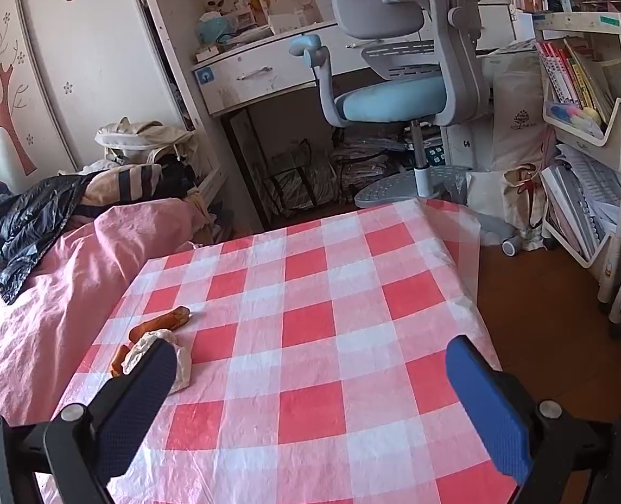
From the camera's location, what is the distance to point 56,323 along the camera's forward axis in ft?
1.36

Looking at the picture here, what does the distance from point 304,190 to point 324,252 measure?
1.08 metres

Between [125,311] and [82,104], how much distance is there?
1106mm

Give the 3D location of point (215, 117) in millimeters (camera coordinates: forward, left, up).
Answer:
(1199, 373, 524)

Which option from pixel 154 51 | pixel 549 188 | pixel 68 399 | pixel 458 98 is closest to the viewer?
pixel 68 399

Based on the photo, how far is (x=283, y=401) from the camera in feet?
0.89

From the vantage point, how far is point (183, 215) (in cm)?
74.6

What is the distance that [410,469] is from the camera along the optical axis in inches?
7.31

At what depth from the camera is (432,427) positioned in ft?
0.68

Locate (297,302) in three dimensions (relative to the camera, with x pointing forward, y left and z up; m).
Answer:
(0.379, 0.015, -0.058)

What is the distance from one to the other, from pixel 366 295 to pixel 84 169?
1152 mm

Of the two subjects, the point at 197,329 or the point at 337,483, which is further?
the point at 197,329

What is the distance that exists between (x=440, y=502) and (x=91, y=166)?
1.29 meters

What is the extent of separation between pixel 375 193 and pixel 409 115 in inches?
17.70

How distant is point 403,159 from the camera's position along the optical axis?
1481 mm

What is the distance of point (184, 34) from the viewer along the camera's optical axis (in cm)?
100.7

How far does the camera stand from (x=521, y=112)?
2.309ft

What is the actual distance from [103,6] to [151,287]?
45.76 inches

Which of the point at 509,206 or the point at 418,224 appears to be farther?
the point at 509,206

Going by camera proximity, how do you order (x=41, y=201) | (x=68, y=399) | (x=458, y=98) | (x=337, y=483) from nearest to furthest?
(x=337, y=483)
(x=68, y=399)
(x=458, y=98)
(x=41, y=201)

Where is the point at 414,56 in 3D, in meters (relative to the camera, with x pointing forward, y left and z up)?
(0.622, -0.230, 0.432)

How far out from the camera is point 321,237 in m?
0.48

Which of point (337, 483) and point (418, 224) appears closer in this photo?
point (337, 483)
